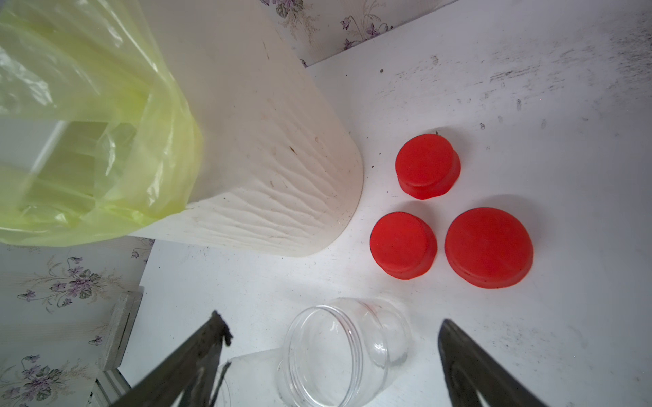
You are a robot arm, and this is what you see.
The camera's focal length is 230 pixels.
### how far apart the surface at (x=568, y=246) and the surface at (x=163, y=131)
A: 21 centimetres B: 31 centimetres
B

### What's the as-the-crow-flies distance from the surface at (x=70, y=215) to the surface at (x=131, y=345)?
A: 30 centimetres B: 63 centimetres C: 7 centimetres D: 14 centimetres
B

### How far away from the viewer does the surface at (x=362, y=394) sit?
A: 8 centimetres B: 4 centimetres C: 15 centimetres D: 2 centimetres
C

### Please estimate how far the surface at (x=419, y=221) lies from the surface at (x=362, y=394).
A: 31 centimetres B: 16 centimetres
B

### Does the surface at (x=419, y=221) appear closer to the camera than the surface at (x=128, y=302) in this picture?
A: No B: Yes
B

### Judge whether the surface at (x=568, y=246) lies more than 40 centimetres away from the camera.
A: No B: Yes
A

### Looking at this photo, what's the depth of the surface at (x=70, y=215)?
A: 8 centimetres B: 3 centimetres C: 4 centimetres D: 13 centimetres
D

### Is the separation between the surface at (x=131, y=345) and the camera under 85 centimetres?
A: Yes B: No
A

